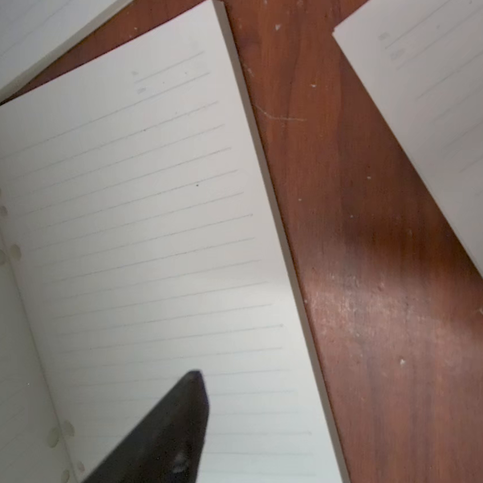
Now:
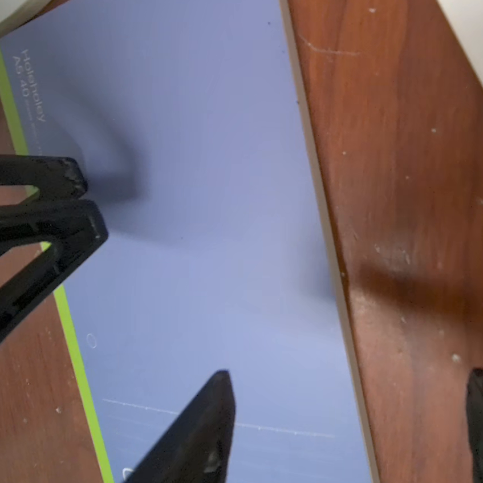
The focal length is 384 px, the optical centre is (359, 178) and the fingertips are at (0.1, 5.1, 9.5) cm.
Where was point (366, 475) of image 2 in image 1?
[336, 477]
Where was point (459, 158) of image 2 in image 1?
[390, 198]
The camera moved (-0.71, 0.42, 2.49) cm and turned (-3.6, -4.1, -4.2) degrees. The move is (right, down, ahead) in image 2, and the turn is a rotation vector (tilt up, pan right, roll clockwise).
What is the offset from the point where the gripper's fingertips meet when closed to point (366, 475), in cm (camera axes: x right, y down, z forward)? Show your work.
In image 1: (336, 477)
Lens distortion: small
With the camera's turn undone = (336, 477) rotated by (3.6, 4.1, 4.2) degrees = (344, 438)
Disparity in y = 438 - 475 = -37 px
Pixels from centre = 438 - 178 = 260 px
Depth = (focal length × move down - pixels from centre × move ahead) / disparity = (384 × 0.42 - 260 × 2.49) / (-37) = (161.28 - 647.4) / (-37) = -486.12 / (-37) = 13.1 cm
Right of the camera ≈ 0.3 cm
Down from the camera ≈ 9.5 cm
From the fingertips = (right, down, depth) - fingertips = (0.3, 9.5, 13.1) - (0.1, 5.1, 9.5) = (0.2, 4.4, 3.6) cm
Would closing now pinch that exact spot? no
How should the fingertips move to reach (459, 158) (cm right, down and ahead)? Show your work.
In image 1: (390, 198)
Lens distortion: small
With the camera's turn undone = (390, 198) rotated by (3.6, 4.1, 4.2) degrees = (417, 177)
Disparity in x = 417 - 459 = -42 px
Pixels from centre = 417 - 359 = 58 px
Depth = (focal length × move right - pixels from centre × move ahead) / disparity = (384 × (-0.71) - 58 × 2.49) / (-42) = (-272.64 - 144.42) / (-42) = -417.06 / (-42) = 9.9 cm
Right of the camera = (x - centre x) × depth / focal length = (459 - 359) × 9.9 / 384 = 2.6 cm
Down from the camera = (y - centre y) × depth / focal length = (158 - 178) × 9.9 / 384 = -0.5 cm
From the fingertips = (right, down, depth) - fingertips = (2.6, -0.5, 9.9) - (0.1, 5.1, 9.5) = (2.5, -5.6, 0.4) cm
Would closing now pinch that exact spot? no
